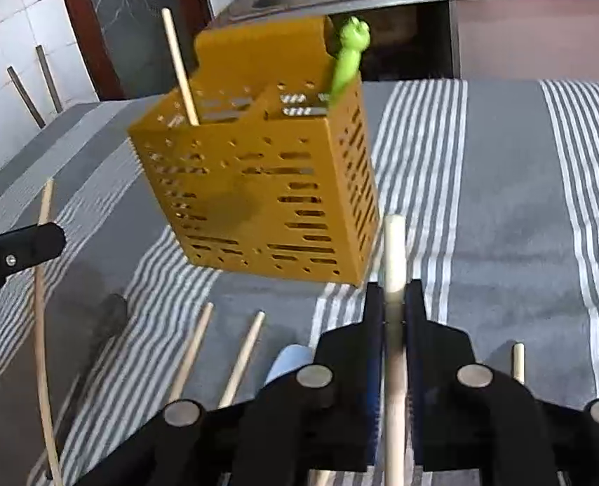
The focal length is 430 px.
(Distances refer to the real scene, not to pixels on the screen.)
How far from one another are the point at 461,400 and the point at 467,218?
0.268 meters

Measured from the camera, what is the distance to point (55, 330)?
33.8cm

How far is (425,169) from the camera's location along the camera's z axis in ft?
1.217

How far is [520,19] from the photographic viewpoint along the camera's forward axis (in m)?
0.885

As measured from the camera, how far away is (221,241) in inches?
12.75

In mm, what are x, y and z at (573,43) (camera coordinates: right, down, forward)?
(739, -543, 916)

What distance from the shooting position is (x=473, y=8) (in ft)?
2.846

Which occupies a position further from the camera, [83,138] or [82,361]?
[83,138]

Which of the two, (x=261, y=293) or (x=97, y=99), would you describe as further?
(x=97, y=99)

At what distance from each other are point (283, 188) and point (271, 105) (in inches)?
3.33

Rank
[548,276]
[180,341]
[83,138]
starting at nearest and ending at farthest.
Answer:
[548,276]
[180,341]
[83,138]

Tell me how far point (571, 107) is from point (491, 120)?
0.318ft

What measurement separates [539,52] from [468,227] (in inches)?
37.73

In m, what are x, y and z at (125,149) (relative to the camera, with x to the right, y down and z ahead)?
(-0.238, -0.116, 0.541)

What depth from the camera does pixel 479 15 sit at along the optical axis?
2.893ft

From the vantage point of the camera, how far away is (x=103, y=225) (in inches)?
16.95

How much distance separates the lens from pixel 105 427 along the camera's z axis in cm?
26.4

